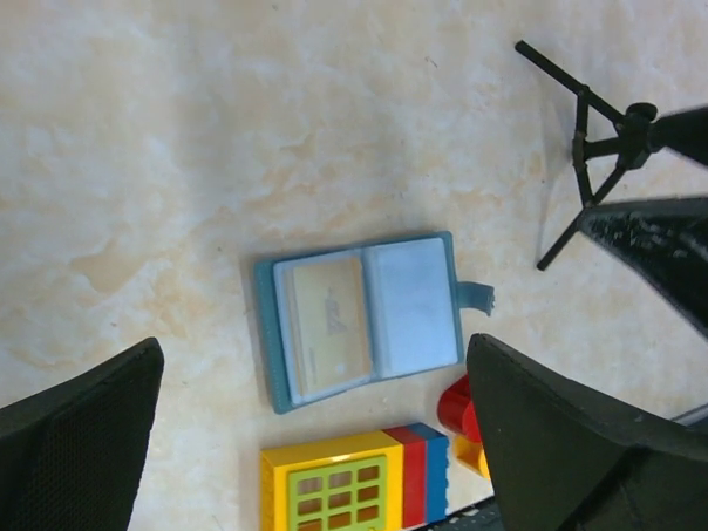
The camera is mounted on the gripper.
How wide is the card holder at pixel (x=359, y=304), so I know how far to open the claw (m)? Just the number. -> 0.100
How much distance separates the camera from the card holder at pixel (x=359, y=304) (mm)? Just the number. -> 361
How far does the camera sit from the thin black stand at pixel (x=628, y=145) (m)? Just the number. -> 0.390
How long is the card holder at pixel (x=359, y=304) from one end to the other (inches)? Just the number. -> 6.7
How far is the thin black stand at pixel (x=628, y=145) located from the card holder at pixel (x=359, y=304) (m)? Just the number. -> 0.246
